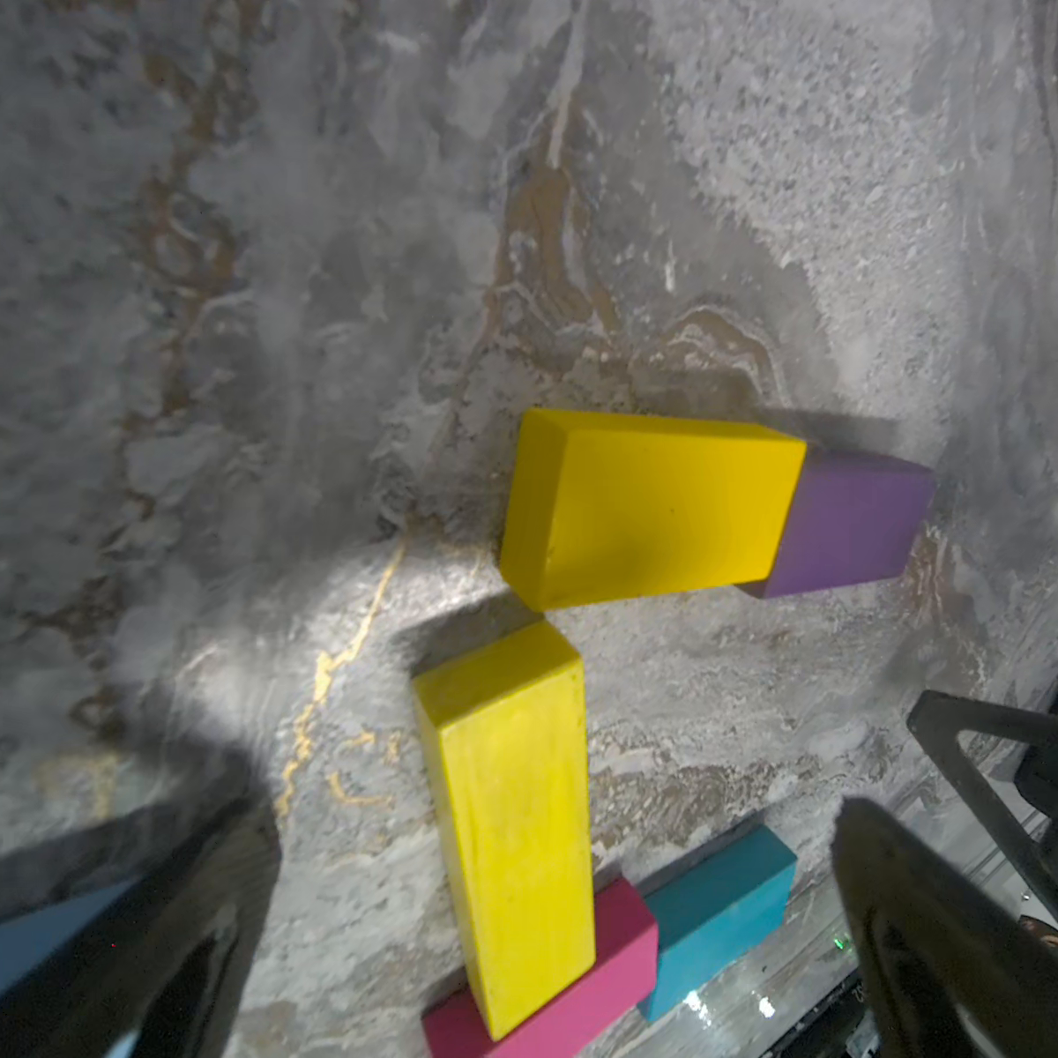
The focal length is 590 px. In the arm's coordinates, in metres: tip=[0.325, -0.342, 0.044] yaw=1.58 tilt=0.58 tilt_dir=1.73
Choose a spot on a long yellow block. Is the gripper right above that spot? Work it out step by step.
Long yellow block: at (499, 707)
Going straight down, the gripper lands at: (507, 769)
Gap right in the image ≈ -0.001 m
Gap up in the image ≈ 0.013 m
Image right, in the arm's axes = (cos(yaw), sin(yaw)) = (cos(1.58), sin(1.58)) = (-0.009, 1.000)
Image up, in the arm's axes = (-sin(yaw), cos(yaw)) = (-1.000, -0.009)
Move = gap right * image right + gap up * image up = -0.001 * (-0.009, 1.000) + 0.013 * (-1.000, -0.009) = (-0.013, -0.001) m
Target = tip + move = (0.325, -0.342) + (-0.013, -0.001) = (0.312, -0.343) m
Length of the move = sqrt((-0.013)^2 + (-0.001)^2) = 0.013 m
Lined up (within 0.02 m)? 0.013 < 0.02, so yes
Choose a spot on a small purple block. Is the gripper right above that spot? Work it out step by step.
Small purple block: at (858, 504)
Going straight down, the gripper lands at: (507, 769)
Gap right in the image ≈ 0.094 m
Gap up in the image ≈ 0.028 m
Image right, in the arm's axes = (cos(yaw), sin(yaw)) = (cos(1.58), sin(1.58)) = (-0.009, 1.000)
Image up, in the arm's axes = (-sin(yaw), cos(yaw)) = (-1.000, -0.009)
Move = gap right * image right + gap up * image up = 0.094 * (-0.009, 1.000) + 0.028 * (-1.000, -0.009) = (-0.029, 0.094) m
Target = tip + move = (0.325, -0.342) + (-0.029, 0.094) = (0.296, -0.248) m
Length of the move = sqrt((-0.029)^2 + 0.094^2) = 0.098 m
Lined up (within 0.02 m)? 0.098 >= 0.02, so no
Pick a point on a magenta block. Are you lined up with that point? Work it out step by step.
Magenta block: at (616, 982)
Going straight down, the gripper lands at: (507, 769)
Gap right in the image ≈ 0.029 m
Gap up in the image ≈ -0.083 m
Image right, in the arm's axes = (cos(yaw), sin(yaw)) = (cos(1.58), sin(1.58)) = (-0.009, 1.000)
Image up, in the arm's axes = (-sin(yaw), cos(yaw)) = (-1.000, -0.009)
Move = gap right * image right + gap up * image up = 0.029 * (-0.009, 1.000) + (-0.083) * (-1.000, -0.009) = (0.083, 0.030) m
Target = tip + move = (0.325, -0.342) + (0.083, 0.030) = (0.408, -0.312) m
Length of the move = sqrt(0.083^2 + 0.030^2) = 0.088 m
Lined up (within 0.02 m)? 0.088 >= 0.02, so no
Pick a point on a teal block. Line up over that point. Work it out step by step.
Teal block: at (717, 909)
Going straight down, the gripper lands at: (507, 769)
Gap right in the image ≈ 0.067 m
Gap up in the image ≈ -0.088 m
Image right, in the arm's axes = (cos(yaw), sin(yaw)) = (cos(1.58), sin(1.58)) = (-0.009, 1.000)
Image up, in the arm's axes = (-sin(yaw), cos(yaw)) = (-1.000, -0.009)
Move = gap right * image right + gap up * image up = 0.067 * (-0.009, 1.000) + (-0.088) * (-1.000, -0.009) = (0.087, 0.068) m
Target = tip + move = (0.325, -0.342) + (0.087, 0.068) = (0.412, -0.274) m
Length of the move = sqrt(0.087^2 + 0.068^2) = 0.110 m
Lined up already (within 0.02 m)? 0.110 >= 0.02, so no
